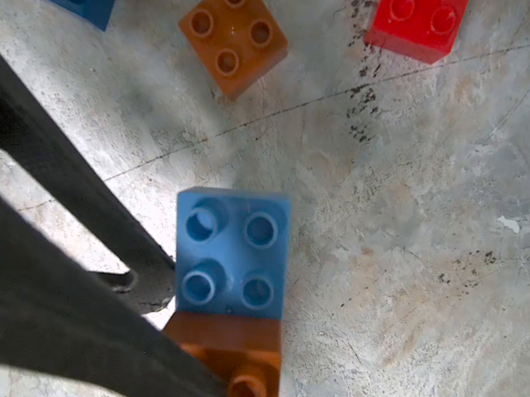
Q: Applying a synthetic depth-of-field filter focused right near the lens, which would lose less detail, the top orange brick at (238, 41) or the light blue brick at (231, 225)?
[A] the light blue brick
[B] the top orange brick
A: A
Q: With one ping from a sonar on the camera, would it pick up the echo off the top orange brick at (238, 41) before the one off the light blue brick at (231, 225)?
[A] no
[B] yes
A: A
Q: If the photo were flipped upside down, which of the top orange brick at (238, 41) or the light blue brick at (231, 225) would end up nearer the bottom edge?
[A] the light blue brick
[B] the top orange brick
A: B
